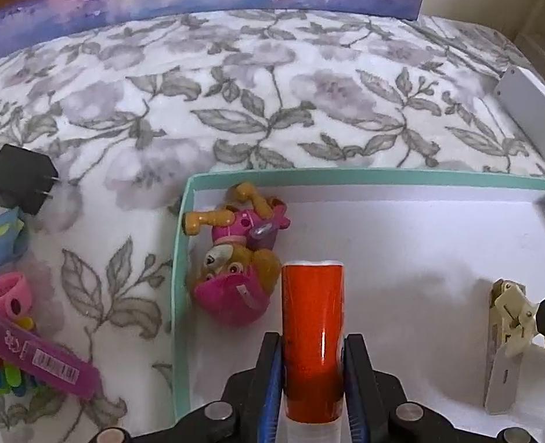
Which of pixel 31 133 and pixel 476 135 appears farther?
pixel 476 135

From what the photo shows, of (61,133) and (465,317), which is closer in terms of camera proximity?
(465,317)

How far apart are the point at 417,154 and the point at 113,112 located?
9.79 inches

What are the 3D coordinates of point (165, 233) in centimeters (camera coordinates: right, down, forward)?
(-6.7, 0.7, 21.5)

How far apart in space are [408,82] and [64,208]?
31.4 cm

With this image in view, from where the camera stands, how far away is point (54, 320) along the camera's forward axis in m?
0.182

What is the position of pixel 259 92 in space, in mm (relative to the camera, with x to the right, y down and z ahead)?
(-13, -108, 286)

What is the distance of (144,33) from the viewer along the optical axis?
1.115 feet

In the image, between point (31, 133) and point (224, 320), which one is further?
point (31, 133)

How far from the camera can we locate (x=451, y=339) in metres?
0.183

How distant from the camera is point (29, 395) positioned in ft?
0.512

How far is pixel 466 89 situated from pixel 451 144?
0.102 metres

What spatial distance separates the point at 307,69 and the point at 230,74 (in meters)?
0.071

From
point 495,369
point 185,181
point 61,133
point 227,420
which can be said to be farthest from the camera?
point 61,133

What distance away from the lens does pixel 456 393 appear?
0.545 feet

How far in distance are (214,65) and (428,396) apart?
306 millimetres

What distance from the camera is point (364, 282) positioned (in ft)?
0.659

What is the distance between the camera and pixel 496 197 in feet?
0.774

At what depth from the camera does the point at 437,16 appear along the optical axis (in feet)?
1.462

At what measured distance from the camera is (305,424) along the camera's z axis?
0.338 feet

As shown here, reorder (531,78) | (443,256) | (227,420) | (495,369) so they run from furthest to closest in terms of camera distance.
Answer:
(531,78), (443,256), (495,369), (227,420)

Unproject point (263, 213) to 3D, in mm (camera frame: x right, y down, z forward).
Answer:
(-5, -4, 195)

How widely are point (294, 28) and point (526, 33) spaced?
0.444 meters
